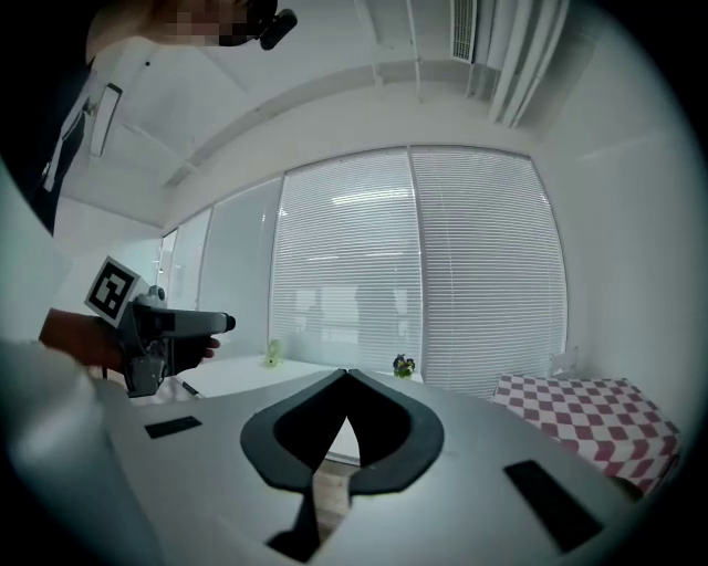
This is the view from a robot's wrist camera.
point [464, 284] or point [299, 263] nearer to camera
Point [464, 284] is closer.
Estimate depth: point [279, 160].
The depth is 122.7cm.
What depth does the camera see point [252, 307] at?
The depth is 119.2cm.
